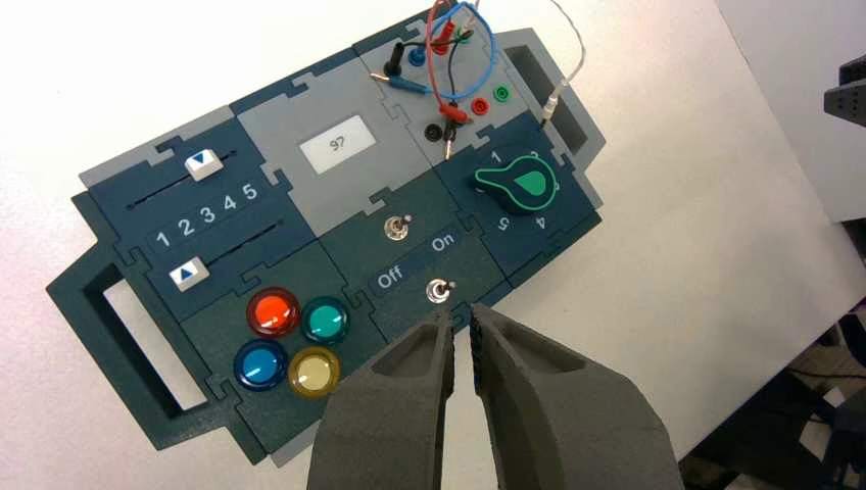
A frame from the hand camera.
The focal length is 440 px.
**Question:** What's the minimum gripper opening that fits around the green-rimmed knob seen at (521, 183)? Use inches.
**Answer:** My estimate is 2.0 inches.

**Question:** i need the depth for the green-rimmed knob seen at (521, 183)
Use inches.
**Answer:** Maybe 12.9 inches.

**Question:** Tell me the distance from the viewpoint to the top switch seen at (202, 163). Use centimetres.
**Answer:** It's 27.9 centimetres away.

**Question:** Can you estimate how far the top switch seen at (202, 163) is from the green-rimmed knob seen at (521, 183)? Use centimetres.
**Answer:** Estimated: 21.7 centimetres.

